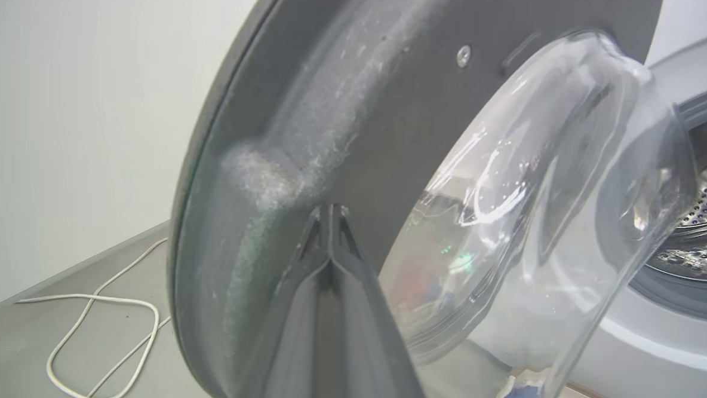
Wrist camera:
[request] Between the surface at (105, 328) and the surface at (132, 397), which is nearer the lens?
[reply] surface at (132, 397)
[request] Next, the distance between the surface at (105, 328) and the surface at (132, 397). Use cm. Leave out the unit.
[reply] 19.4
[request] Less than 30 cm from the camera: is that where the surface at (80, 303) is? Answer yes or no.
[reply] no
[request] Distance of the surface at (622, 337) from camera < 90 cm? Answer yes or no.
[reply] yes
[request] Depth of the surface at (79, 394) from the viewer, in cm? Leave out the unit.
[reply] 50.9
[request] How far does the surface at (80, 303) sit from the surface at (79, 394), in cm? Leave out the unit.
[reply] 24.6
[request] how about the surface at (642, 336), is it farther than 70 cm from the camera
Answer yes or no.
[reply] no
[request] What's the 3D distance the surface at (622, 337) to the surface at (633, 384), in cm? Leave out the unit.
[reply] 10.2
